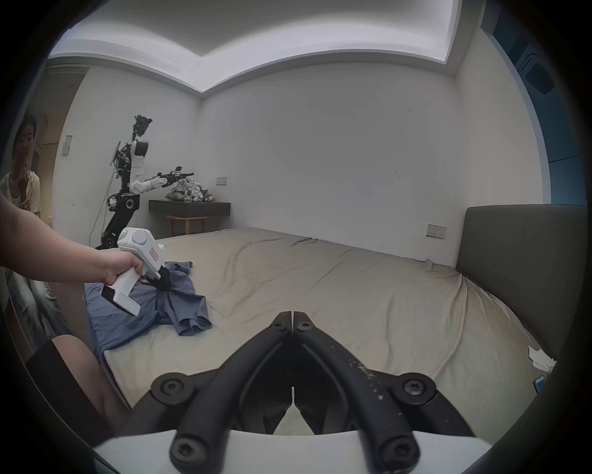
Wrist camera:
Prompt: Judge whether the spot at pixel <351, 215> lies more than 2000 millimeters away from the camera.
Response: no

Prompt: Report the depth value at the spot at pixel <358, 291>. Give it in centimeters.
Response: 61.7

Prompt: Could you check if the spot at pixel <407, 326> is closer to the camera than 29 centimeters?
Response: no

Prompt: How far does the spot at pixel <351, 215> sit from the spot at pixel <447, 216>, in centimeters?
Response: 81.5

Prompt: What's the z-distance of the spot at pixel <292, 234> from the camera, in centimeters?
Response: 159.0

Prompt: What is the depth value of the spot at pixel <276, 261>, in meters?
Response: 0.852

